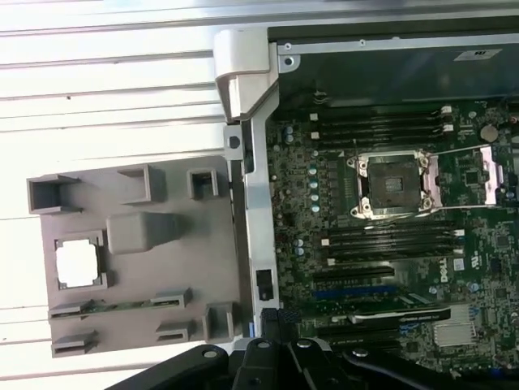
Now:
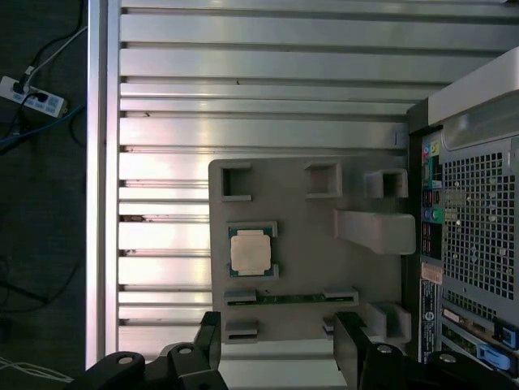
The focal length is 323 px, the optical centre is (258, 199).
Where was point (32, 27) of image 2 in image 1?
out of view
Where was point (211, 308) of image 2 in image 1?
[48, 322]
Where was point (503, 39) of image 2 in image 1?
hidden
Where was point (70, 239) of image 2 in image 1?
hidden
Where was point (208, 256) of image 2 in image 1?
[44, 269]
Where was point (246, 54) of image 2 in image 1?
[72, 70]
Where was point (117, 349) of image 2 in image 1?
out of view
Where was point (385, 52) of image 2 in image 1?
[209, 56]
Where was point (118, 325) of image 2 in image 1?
out of view
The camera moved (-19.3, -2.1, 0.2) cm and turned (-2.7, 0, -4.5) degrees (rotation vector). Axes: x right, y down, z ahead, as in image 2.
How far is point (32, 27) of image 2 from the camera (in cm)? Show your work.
Match in image 1: out of view, so can't triangulate
Depth ≈ 115.4 cm
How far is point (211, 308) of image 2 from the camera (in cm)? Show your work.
Match in image 1: (48, 322)
Lens distortion: small
With the camera's turn undone = (48, 322) rotated by (2.7, 0, 4.5) degrees = (43, 288)
Parallax in x = 43 - 211 = -168 px
Pixels from centre = 43 - 258 = -215 px
Depth = (focal length * move right - pixels from centre * move ahead) / parallax = (323 * (-19.3) - (-215) * 0.2) / (-168) = (-6233.9 - (-43)) / (-168) = -6190.9 / (-168) = 36.9 cm
